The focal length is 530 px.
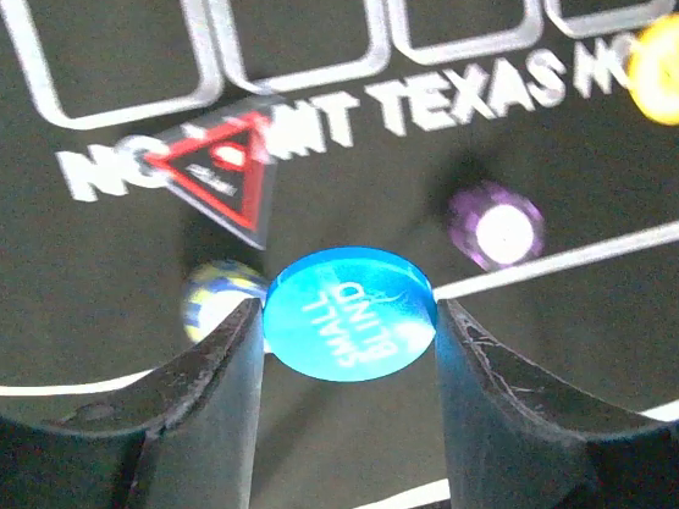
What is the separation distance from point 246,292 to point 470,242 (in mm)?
111

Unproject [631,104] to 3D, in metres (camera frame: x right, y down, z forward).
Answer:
(0.160, -0.082, 0.276)

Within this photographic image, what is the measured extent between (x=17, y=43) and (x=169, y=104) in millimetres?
61

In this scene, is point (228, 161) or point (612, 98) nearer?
point (228, 161)

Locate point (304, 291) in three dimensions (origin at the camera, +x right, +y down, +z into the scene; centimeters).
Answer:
(-0.9, 1.0, 13.9)

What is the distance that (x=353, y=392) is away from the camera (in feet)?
0.979

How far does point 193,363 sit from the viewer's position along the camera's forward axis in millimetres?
97

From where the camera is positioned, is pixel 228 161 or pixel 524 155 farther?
pixel 524 155

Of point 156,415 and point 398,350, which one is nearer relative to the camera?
point 156,415

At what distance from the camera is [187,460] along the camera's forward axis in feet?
0.229

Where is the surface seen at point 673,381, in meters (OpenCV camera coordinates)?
(0.229, 0.087, 0.348)

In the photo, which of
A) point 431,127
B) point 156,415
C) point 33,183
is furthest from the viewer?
point 431,127

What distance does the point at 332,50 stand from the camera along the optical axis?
0.783 feet

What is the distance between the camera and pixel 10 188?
231mm

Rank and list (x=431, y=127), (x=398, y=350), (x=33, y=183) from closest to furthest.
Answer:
(x=398, y=350)
(x=33, y=183)
(x=431, y=127)

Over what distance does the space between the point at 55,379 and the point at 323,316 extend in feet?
0.604

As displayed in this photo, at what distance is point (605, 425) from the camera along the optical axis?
0.060 metres

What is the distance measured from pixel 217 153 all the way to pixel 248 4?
0.214 ft

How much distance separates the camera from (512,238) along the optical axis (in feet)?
0.848

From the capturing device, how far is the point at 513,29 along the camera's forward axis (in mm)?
251

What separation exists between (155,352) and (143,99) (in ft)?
0.402

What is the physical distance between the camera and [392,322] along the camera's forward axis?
0.146 meters

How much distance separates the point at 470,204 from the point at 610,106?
0.097 meters
